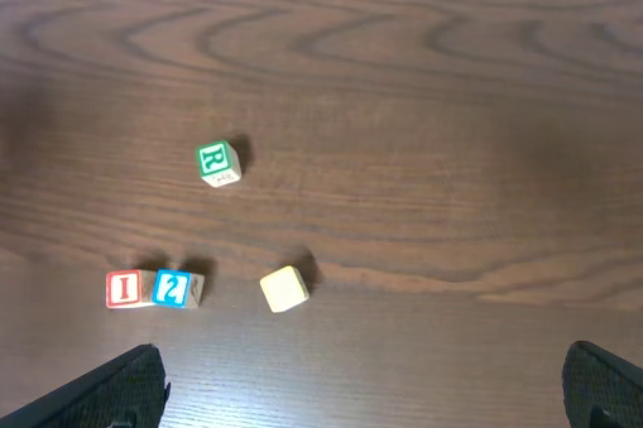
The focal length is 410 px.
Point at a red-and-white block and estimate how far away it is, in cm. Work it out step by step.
Position in the image: (129, 283)
Opposite edges: (106, 289), (152, 289)
Size in the image = 152 - 106 = 46 px
True size ≈ 3.8 cm
Distance = focal length · true size / size in the image = 410 · 3.8 / 46 = 33.9 cm
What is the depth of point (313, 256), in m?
0.38
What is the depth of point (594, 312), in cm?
35.8
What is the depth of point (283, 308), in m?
0.34
